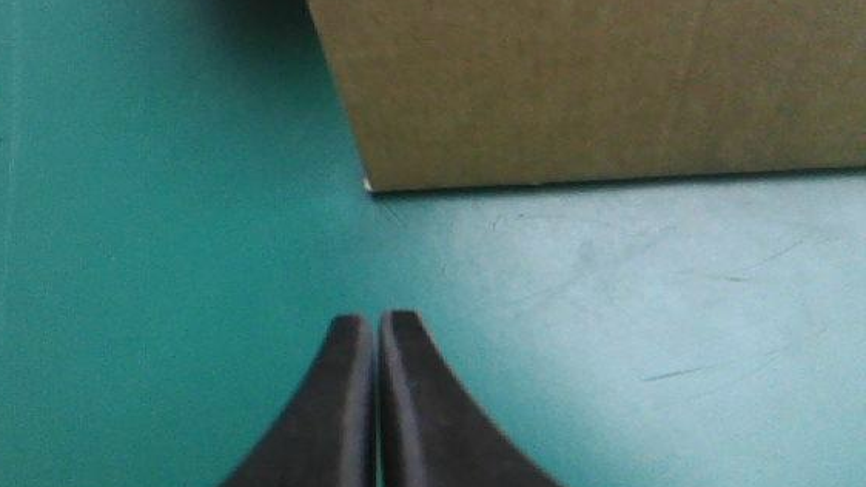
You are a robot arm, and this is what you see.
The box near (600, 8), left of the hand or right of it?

Right.

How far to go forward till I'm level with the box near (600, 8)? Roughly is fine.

Approx. 0.07m.

